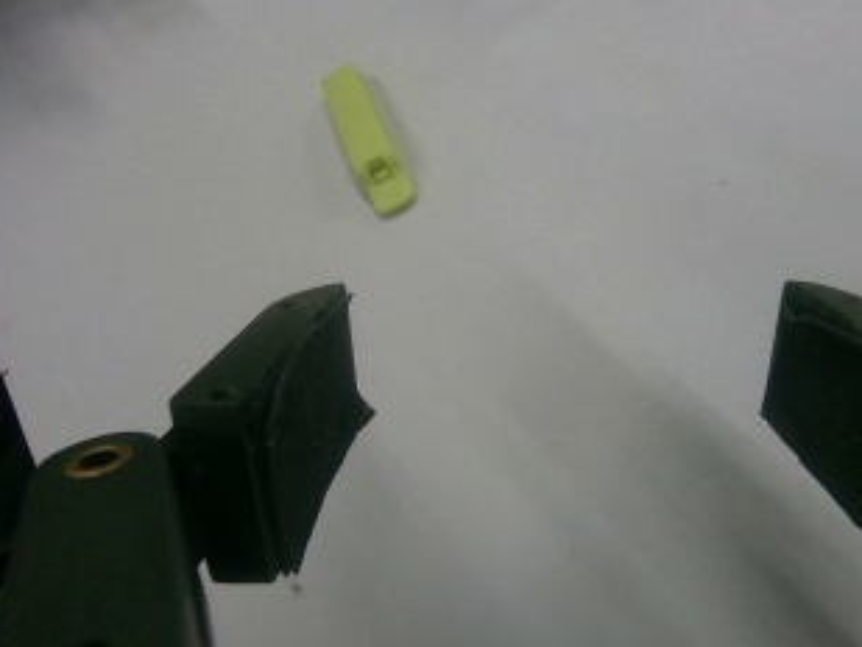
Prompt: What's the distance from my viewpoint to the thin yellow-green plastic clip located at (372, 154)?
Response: The thin yellow-green plastic clip located at (372, 154) lies at roughly 17.9 cm from the camera.

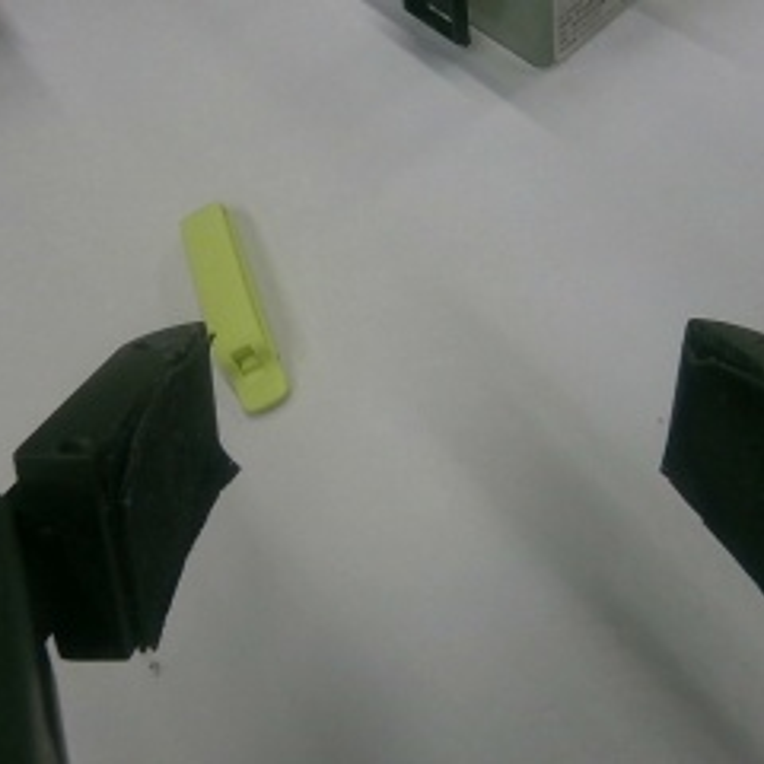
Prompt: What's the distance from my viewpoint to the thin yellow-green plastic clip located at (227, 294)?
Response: The thin yellow-green plastic clip located at (227, 294) lies at roughly 17.8 cm from the camera.

